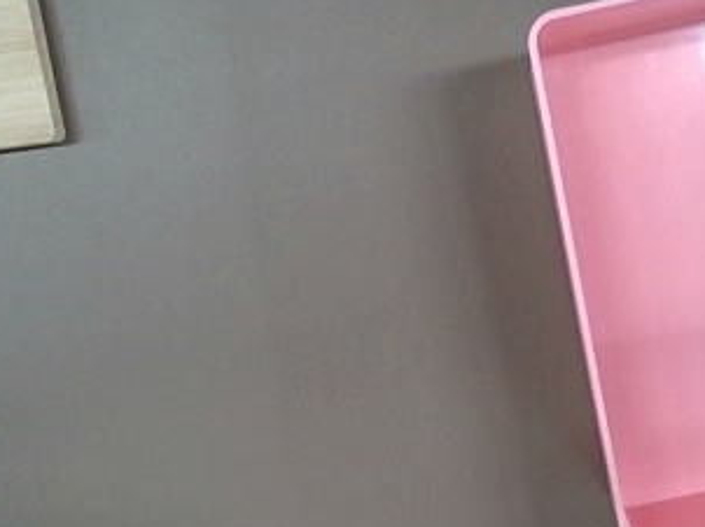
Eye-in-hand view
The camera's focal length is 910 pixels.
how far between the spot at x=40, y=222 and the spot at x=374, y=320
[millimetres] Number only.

216

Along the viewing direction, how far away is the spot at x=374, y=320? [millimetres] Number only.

583

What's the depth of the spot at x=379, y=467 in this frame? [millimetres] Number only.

594

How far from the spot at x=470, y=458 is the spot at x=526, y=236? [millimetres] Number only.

151

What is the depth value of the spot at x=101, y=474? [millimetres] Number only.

612

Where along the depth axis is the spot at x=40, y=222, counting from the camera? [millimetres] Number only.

595

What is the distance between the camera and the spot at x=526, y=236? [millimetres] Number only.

567

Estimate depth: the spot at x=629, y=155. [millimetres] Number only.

552

